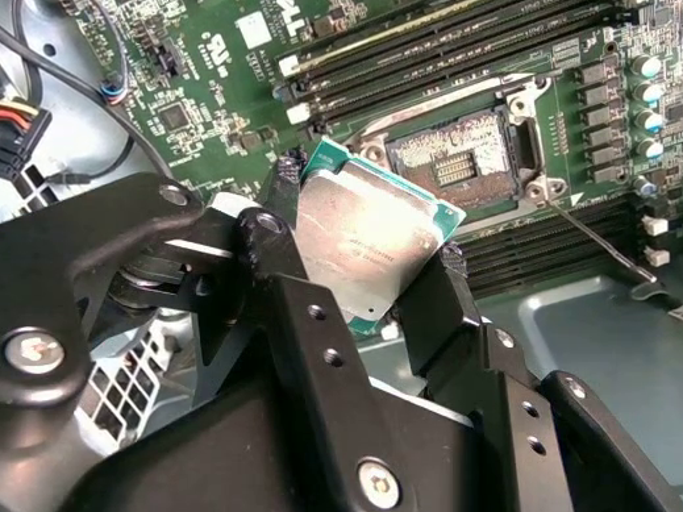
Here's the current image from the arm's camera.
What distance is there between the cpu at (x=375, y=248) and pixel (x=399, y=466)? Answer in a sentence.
The distance from the cpu at (x=375, y=248) to pixel (x=399, y=466) is 8.7cm.
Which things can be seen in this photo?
A black gripper, a processor, a green circuit board with an open socket, memory slots, cables and a metal case.
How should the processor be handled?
Hold it gently by its edges and avoid touching the contacts underneath.
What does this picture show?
A black robotic gripper holds a computer processor near an open socket on a green motherboard.
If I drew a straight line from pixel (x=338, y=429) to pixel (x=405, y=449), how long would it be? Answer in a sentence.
As the crow flies, pixel (x=338, y=429) to pixel (x=405, y=449) is 1.6cm.
